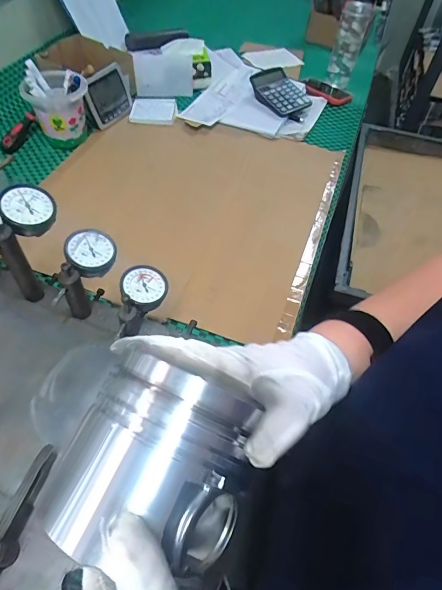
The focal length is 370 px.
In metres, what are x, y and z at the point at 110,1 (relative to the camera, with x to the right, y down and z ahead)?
(-0.356, -0.947, 1.204)

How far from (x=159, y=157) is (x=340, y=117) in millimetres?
634

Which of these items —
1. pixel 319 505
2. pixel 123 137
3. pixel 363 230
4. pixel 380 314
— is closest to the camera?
pixel 319 505

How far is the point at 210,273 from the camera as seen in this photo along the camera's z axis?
46.70 inches

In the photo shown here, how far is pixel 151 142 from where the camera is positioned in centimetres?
100.6

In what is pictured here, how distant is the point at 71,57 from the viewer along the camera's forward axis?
1.031m

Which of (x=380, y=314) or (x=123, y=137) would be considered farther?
(x=123, y=137)

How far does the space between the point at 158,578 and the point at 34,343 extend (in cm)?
33.3

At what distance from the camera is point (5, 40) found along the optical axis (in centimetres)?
109.1

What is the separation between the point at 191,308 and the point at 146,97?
66.3cm

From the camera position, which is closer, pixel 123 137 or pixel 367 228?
pixel 123 137

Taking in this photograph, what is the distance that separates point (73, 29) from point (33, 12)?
0.357ft

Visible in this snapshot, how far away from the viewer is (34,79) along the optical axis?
0.829m

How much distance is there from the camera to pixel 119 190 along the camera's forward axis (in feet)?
3.496

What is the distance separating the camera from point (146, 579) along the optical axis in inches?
5.97

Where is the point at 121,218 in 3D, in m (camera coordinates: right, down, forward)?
(-0.295, -0.225, 1.101)

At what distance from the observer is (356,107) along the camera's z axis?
1254mm

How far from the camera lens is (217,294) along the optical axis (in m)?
1.228

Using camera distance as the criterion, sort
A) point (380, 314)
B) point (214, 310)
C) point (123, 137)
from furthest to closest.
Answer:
1. point (214, 310)
2. point (123, 137)
3. point (380, 314)

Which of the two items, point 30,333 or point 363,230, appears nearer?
point 30,333

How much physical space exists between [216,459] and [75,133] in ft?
3.030

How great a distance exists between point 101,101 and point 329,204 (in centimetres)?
67.6

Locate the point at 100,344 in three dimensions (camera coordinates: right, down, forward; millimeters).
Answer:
(-137, 56, 422)
